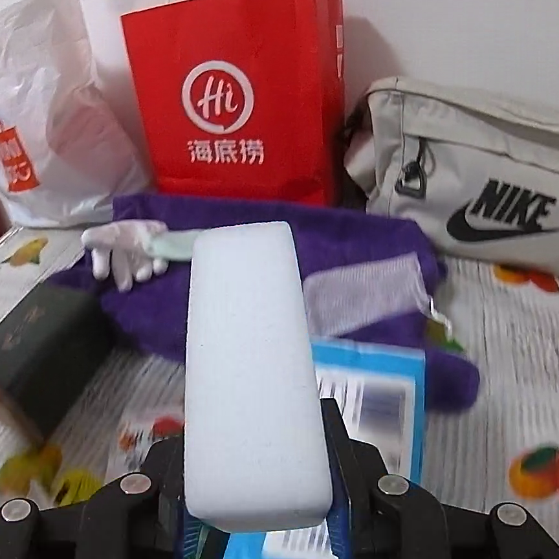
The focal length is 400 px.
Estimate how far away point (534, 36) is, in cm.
32.1
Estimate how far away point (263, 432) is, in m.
0.08
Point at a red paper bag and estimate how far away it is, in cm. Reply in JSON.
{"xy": [236, 76], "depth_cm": 36.5}
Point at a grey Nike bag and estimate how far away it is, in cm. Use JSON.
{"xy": [509, 181], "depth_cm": 32.9}
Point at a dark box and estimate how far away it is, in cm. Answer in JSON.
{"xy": [35, 365], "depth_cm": 25.2}
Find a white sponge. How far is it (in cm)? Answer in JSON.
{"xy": [254, 432], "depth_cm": 8.0}
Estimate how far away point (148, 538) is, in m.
0.06
